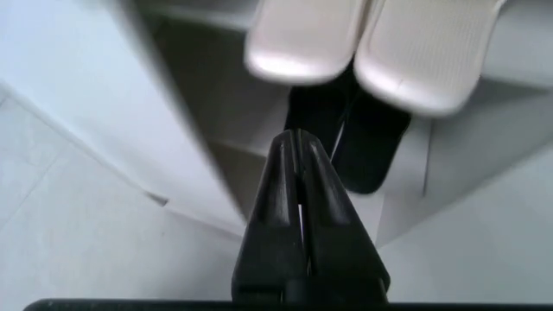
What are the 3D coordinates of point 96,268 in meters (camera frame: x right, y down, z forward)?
(-0.196, 0.125, 0.307)

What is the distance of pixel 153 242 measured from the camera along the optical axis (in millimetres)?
311

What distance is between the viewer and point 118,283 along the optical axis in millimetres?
294

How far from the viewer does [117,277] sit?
0.297 meters

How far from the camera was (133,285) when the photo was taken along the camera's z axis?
11.46 inches

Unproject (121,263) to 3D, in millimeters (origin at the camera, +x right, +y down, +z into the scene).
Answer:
(-167, 119, 305)

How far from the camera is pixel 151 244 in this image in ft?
1.019

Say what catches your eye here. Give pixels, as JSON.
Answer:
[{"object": "white slippers", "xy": [364, 43]}, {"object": "black slippers", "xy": [350, 130]}]

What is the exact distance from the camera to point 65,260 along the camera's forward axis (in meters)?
0.316

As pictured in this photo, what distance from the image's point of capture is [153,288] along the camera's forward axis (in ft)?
0.950

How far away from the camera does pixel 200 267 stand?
29.4 centimetres
